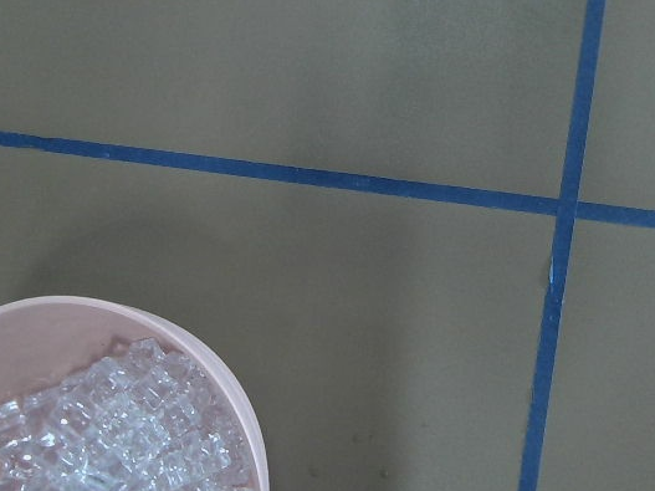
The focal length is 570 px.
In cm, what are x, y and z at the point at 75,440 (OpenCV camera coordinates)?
(-14.2, 11.0, 32.7)

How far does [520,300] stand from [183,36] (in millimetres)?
269

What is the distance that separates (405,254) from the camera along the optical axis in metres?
0.349

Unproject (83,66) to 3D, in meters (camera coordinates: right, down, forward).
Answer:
(-0.163, -0.120, 0.383)

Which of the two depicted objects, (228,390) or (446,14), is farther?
(446,14)

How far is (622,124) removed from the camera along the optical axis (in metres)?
0.331

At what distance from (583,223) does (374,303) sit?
0.131 metres

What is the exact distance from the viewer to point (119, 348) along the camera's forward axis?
35.2 cm

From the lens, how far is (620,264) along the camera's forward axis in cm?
33.0

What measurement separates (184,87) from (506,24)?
0.671 feet

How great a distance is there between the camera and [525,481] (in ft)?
1.105

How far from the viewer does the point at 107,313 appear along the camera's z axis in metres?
0.295

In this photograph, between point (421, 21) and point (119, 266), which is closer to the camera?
point (421, 21)

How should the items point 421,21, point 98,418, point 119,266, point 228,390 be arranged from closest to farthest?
point 228,390, point 98,418, point 421,21, point 119,266

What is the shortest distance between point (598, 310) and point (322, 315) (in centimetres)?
16.1

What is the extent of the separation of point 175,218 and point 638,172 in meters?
0.281

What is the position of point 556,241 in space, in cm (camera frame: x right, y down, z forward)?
(13.4, -0.2, 33.6)

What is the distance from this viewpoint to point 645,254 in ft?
1.078

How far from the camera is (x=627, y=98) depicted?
33.1 cm

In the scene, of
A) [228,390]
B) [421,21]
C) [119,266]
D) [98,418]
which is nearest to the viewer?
[228,390]

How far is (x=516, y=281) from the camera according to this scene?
1.112 ft

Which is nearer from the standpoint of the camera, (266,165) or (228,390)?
(228,390)

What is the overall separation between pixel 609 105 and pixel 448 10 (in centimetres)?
11.1
